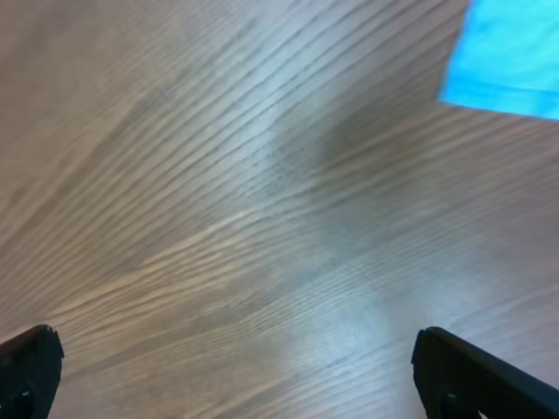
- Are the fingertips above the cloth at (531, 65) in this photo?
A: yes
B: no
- B
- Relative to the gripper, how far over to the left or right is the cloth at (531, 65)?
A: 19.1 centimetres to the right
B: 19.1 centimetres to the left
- A
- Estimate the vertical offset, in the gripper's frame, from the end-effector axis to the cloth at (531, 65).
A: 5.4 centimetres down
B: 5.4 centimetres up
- B
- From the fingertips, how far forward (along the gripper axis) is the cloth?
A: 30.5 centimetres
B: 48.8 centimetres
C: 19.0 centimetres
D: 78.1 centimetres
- C
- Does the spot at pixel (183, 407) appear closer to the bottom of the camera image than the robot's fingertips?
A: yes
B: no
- A
